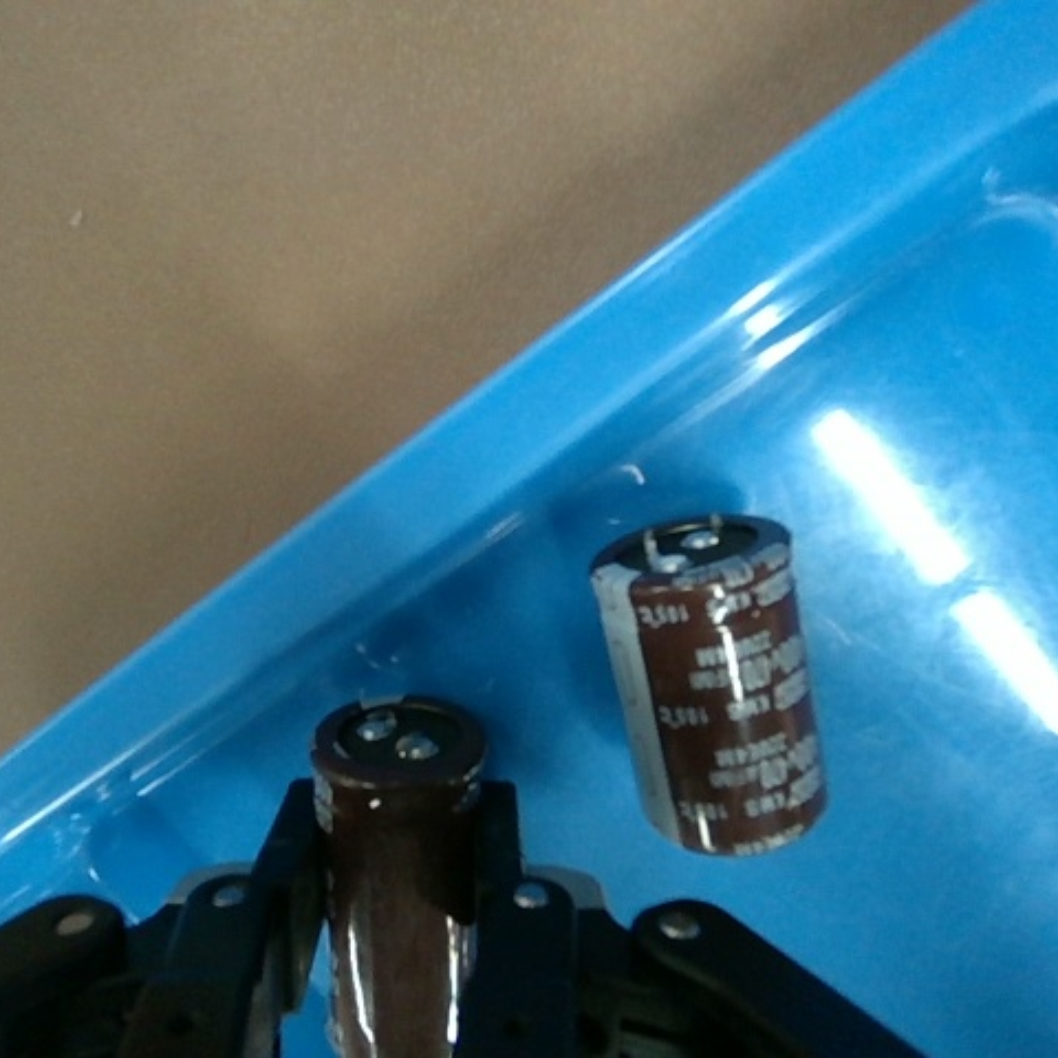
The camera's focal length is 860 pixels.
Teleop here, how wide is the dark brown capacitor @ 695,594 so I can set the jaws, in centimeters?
2.7cm or so.

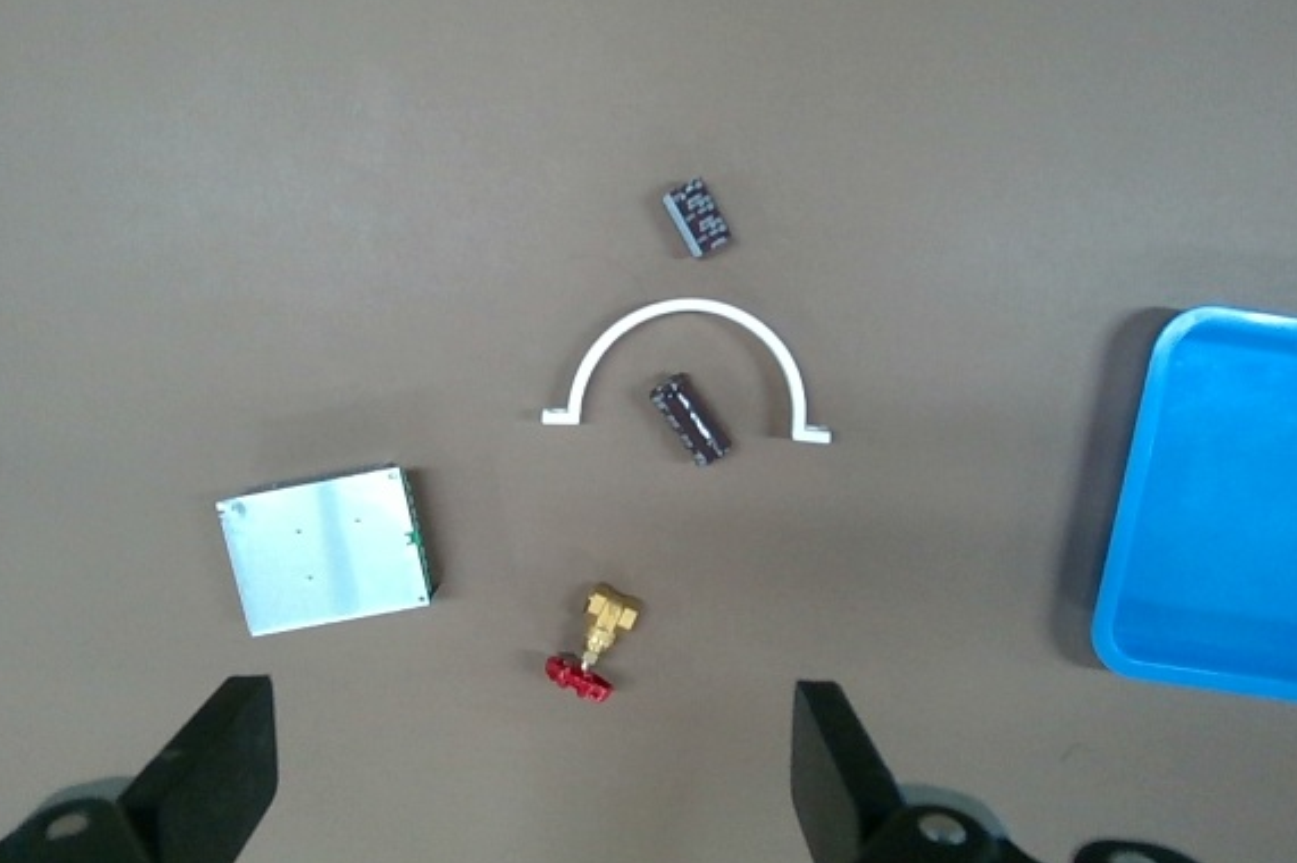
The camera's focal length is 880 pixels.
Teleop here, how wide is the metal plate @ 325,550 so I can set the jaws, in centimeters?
13.1cm or so.

